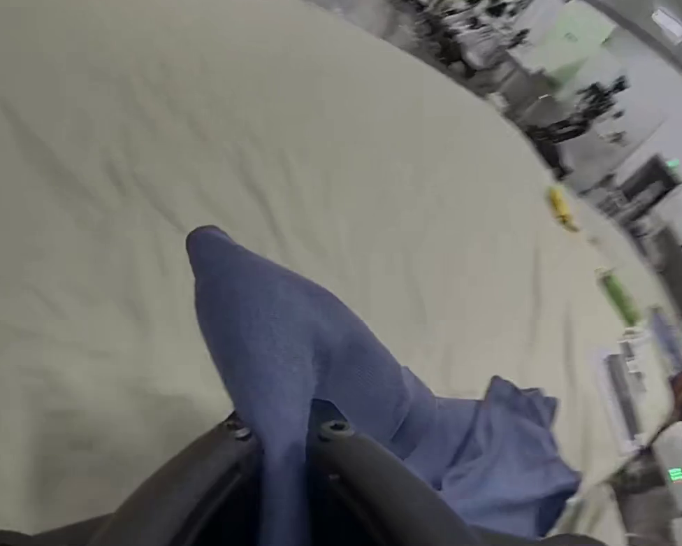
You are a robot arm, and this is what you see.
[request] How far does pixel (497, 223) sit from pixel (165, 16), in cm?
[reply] about 62.4 cm
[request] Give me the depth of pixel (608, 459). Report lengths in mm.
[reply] about 481 mm
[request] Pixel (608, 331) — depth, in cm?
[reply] about 74.9 cm
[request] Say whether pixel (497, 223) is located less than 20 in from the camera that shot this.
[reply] nope
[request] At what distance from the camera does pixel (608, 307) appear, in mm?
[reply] about 838 mm
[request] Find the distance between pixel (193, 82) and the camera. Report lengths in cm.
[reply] about 38.5 cm
